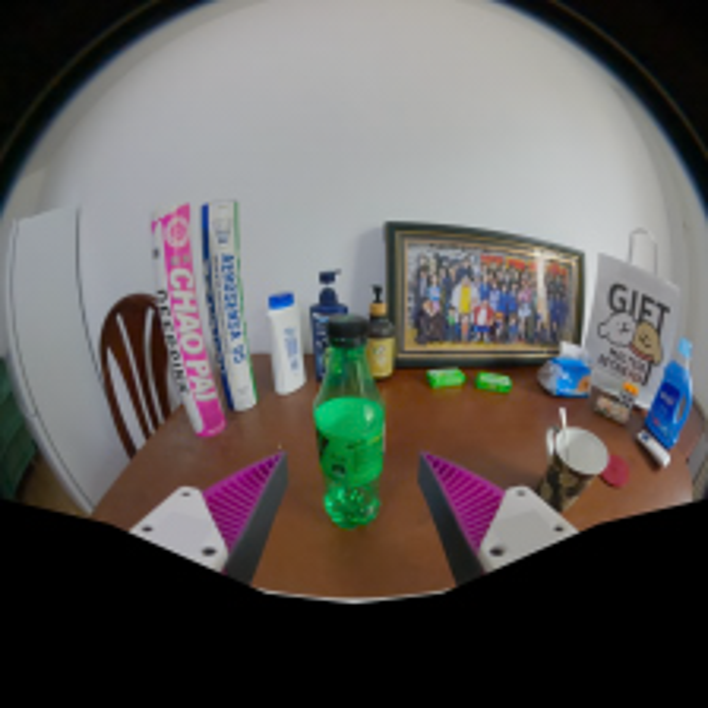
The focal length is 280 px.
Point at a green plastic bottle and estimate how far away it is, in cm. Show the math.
Pixel: (349, 415)
Edges: (317, 421), (384, 421)
Size in pixels = 384 − 317 = 67 px
Real size ≈ 5.6 cm
Depth = focal length × real size / size in pixels = 280 × 5.6 / 67 = 23.4 cm
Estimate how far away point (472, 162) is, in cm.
54.9
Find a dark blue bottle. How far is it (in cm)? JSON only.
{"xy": [327, 305], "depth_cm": 55.4}
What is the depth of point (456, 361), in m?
0.66
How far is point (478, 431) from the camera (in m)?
0.45
